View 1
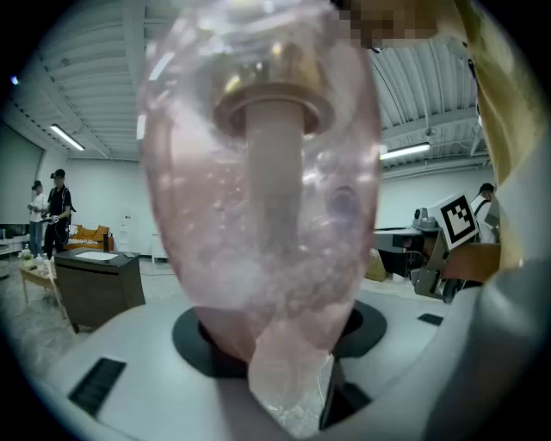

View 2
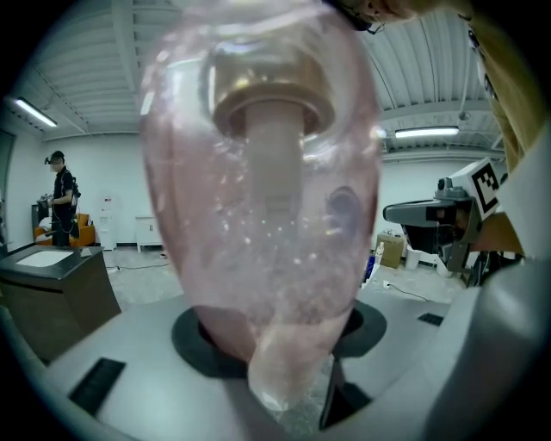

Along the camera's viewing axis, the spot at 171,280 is 4.5 ft out.
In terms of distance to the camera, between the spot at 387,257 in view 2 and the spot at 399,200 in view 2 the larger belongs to the spot at 399,200 in view 2.
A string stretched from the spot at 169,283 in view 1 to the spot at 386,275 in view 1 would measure 14.5 ft.
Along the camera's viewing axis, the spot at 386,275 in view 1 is 7.8 ft out.
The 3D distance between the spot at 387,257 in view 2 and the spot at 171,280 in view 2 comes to 12.6 ft.
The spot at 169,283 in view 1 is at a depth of 5.6 ft.
